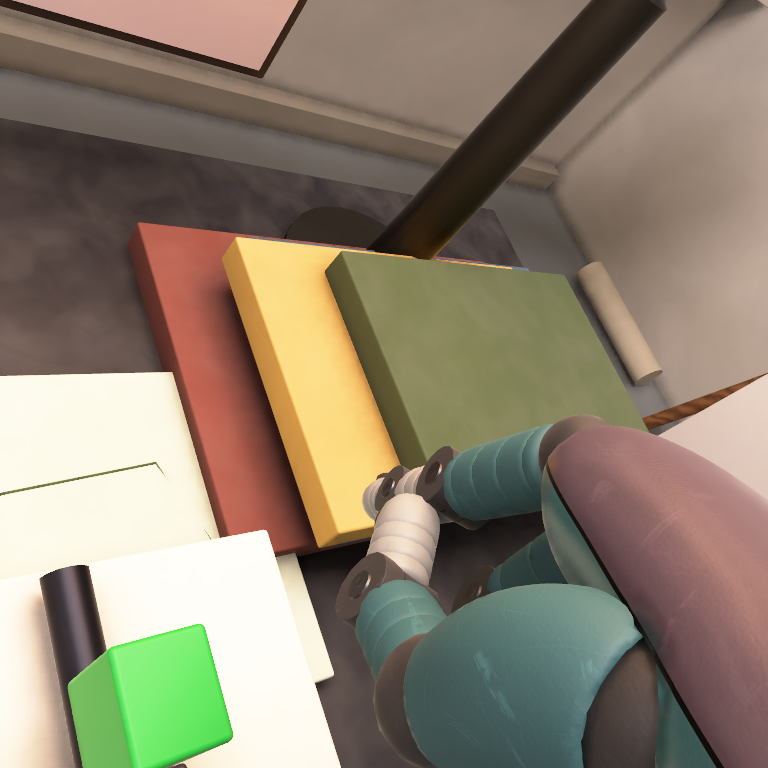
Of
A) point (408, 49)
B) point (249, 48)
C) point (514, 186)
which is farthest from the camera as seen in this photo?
point (514, 186)

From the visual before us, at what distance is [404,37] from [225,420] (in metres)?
1.849

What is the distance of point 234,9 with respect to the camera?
499 mm

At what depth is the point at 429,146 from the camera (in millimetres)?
2411

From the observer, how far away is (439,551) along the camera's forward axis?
572mm

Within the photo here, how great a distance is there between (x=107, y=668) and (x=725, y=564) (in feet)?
0.579

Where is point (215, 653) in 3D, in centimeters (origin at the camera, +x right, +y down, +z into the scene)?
(-7.1, 11.4, 31.1)

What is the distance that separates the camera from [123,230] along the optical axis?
557 mm

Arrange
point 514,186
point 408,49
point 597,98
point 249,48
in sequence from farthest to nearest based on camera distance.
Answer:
point 514,186 → point 597,98 → point 408,49 → point 249,48

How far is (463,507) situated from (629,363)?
2.459 metres

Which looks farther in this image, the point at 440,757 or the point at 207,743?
the point at 207,743

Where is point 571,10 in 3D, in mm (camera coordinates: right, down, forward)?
(557, -1109, 2180)

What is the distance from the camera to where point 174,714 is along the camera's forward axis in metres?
0.207

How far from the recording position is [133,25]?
483mm

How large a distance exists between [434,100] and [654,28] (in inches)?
30.27

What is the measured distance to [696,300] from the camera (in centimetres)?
250.7

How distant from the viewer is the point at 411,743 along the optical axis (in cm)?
12.1

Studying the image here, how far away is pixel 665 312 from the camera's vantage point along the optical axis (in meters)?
2.593

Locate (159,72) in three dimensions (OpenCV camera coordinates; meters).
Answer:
(-0.547, -0.758, 1.787)

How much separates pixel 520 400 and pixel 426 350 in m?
0.088

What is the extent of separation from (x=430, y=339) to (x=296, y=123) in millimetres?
1750

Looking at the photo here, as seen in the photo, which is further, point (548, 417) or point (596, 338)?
point (596, 338)

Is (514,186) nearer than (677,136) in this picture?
No
